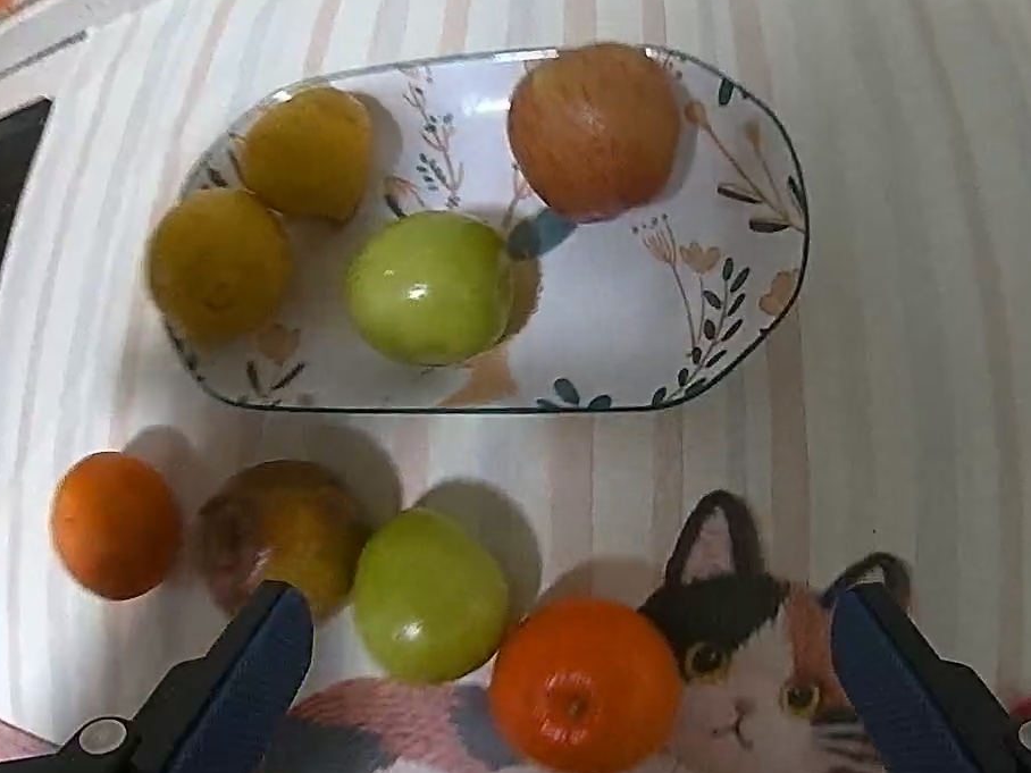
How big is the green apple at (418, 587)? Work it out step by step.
Actual size ≈ 5.6 cm
Endpoints: (376, 532), (478, 665)
Size in pixels = sqrt((478 - 376)^2 + (665 - 532)^2) = 168 px
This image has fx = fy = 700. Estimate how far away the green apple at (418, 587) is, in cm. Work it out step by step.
Depth = focal length * actual size / size in pixels = 700 * 5.6 / 168 = 23.3 cm
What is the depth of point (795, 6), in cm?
29.9
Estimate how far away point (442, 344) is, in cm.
24.0
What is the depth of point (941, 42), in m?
0.29
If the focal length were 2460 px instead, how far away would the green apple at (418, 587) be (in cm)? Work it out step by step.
Depth = focal length * actual size / size in pixels = 2460 * 5.6 / 168 = 82.0 cm
